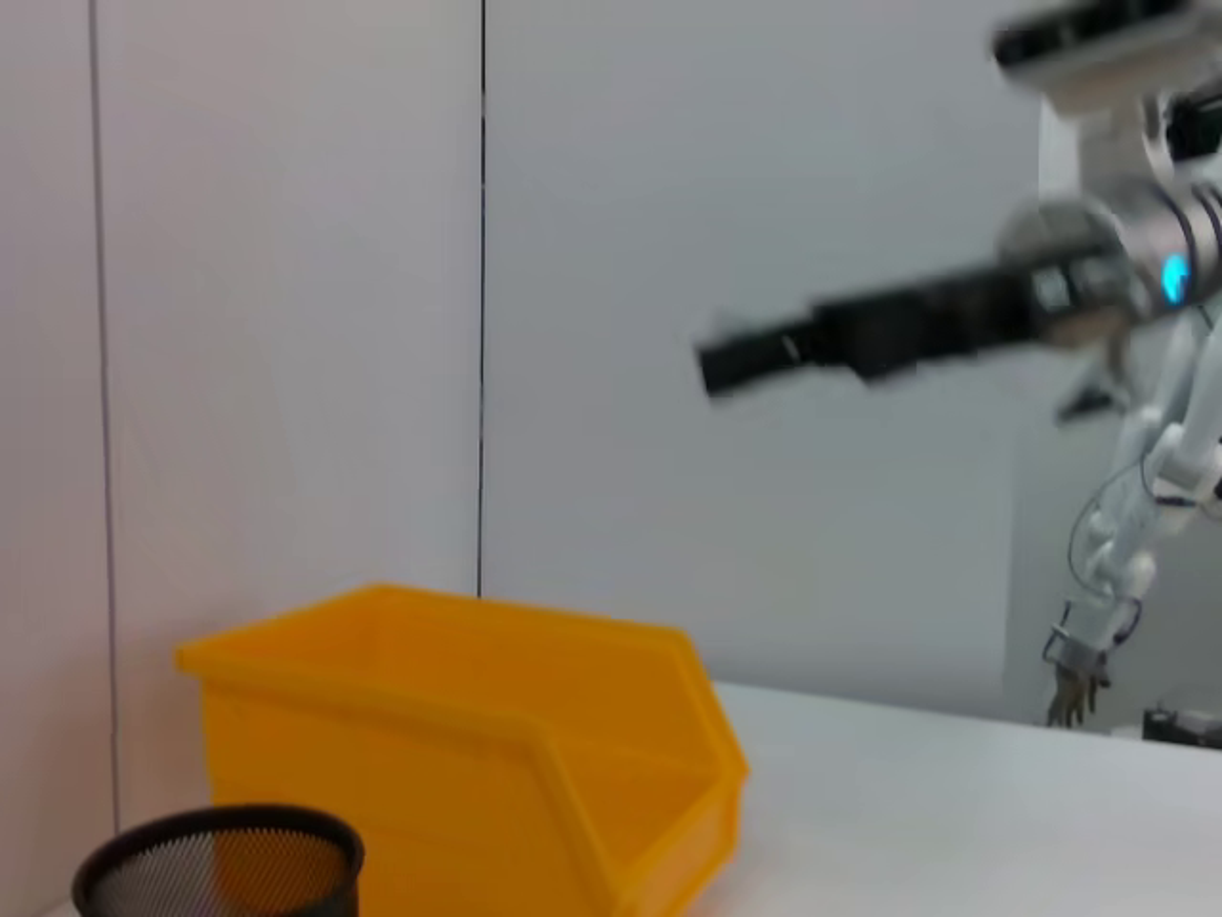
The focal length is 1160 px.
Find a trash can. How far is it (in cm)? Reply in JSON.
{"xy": [239, 874], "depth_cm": 38.6}
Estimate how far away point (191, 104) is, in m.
0.573
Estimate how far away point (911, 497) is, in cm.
82.2
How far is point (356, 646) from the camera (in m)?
0.599
